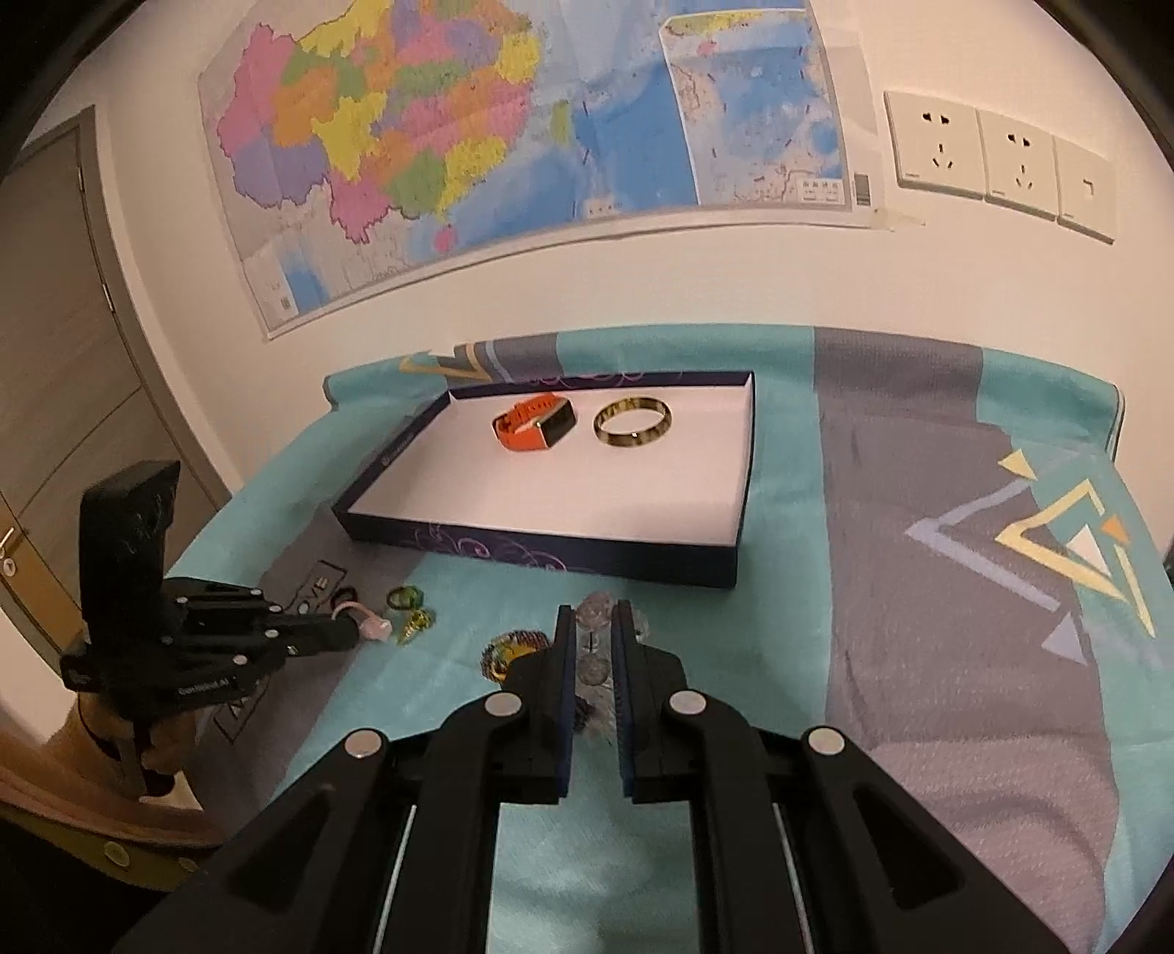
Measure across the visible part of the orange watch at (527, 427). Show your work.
Actual span ≈ 6.5 cm
Edge pixels: (499, 440), (572, 408)
Span in the image = √((572 − 499)² + (440 − 408)²) = 80 px
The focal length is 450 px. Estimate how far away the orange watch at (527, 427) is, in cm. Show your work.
Distance = focal length × actual span / span in the image = 450 × 6.5 / 80 = 36.6 cm
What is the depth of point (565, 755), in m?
0.068
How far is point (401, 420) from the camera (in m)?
0.486
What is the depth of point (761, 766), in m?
0.059
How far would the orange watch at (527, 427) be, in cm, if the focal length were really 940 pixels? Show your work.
Distance = focal length × actual span / span in the image = 940 × 6.5 / 80 = 76.4 cm
